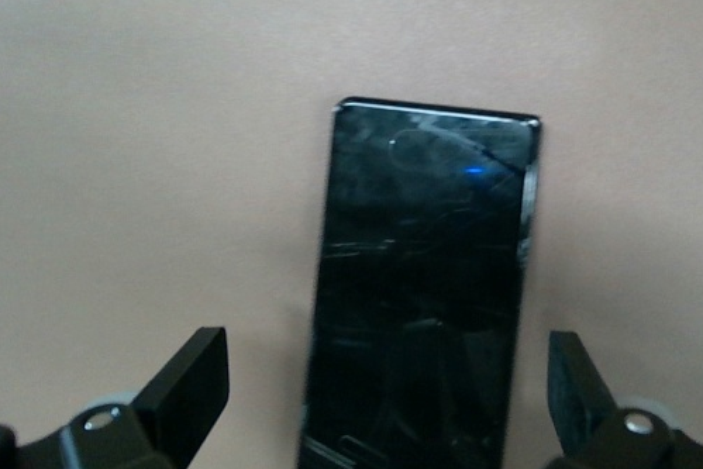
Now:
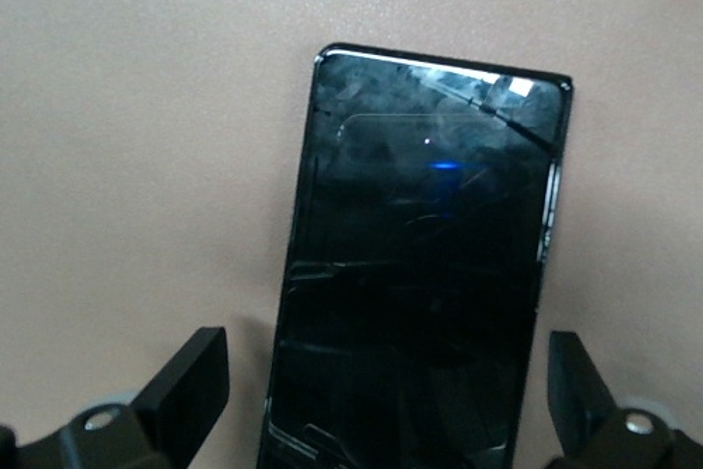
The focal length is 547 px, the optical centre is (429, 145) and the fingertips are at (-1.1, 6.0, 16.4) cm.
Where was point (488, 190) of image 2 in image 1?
[475, 210]
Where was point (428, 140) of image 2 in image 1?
[426, 172]
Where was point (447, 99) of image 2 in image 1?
[439, 139]
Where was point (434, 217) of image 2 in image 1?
[434, 233]
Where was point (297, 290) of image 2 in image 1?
[326, 295]
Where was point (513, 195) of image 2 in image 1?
[495, 213]
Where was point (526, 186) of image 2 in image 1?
[505, 206]
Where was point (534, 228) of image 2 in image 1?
[513, 240]
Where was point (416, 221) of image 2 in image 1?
[420, 236]
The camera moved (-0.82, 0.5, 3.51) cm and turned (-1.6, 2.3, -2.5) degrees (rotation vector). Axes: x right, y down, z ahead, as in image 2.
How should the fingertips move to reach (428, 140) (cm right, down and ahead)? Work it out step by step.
In image 1: (426, 172)
Lens distortion: small
With the camera's turn undone = (426, 172) rotated by (1.6, -2.3, 2.5) degrees = (403, 156)
Shift in x = 403 - 428 = -25 px
Pixels from centre = 403 - 429 = -26 px
Depth = (focal length × move right - pixels from centre × move ahead) / shift = (547 × (-0.82) - (-26) × 3.51) / (-25) = (-448.54 - (-91.26)) / (-25) = -357.28 / (-25) = 14.3 cm
Right of the camera = (x - centre x) × depth / focal length = (428 - 429) × 14.3 / 547 = 0.0 cm
Down from the camera = (y - centre y) × depth / focal length = (140 - 145) × 14.3 / 547 = -0.1 cm
Offset = (right, down, depth) - fingertips = (0.0, -0.1, 14.3) - (-1.1, 6.0, 16.4) = (1.1, -6.1, -2.1) cm
Between the fingers? no
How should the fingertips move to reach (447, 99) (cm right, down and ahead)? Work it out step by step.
In image 1: (439, 139)
Lens distortion: small
With the camera's turn undone = (439, 139) rotated by (1.6, -2.3, 2.5) degrees = (418, 124)
Shift in x = 418 - 447 = -29 px
Pixels from centre = 418 - 429 = -11 px
Depth = (focal length × move right - pixels from centre × move ahead) / shift = (547 × (-0.82) - (-11) × 3.51) / (-29) = (-448.54 - (-38.61)) / (-29) = -409.93 / (-29) = 14.1 cm
Right of the camera = (x - centre x) × depth / focal length = (447 - 429) × 14.1 / 547 = 0.5 cm
Down from the camera = (y - centre y) × depth / focal length = (99 - 145) × 14.1 / 547 = -1.2 cm
Offset = (right, down, depth) - fingertips = (0.5, -1.2, 14.1) - (-1.1, 6.0, 16.4) = (1.6, -7.2, -2.3) cm
Between the fingers? no
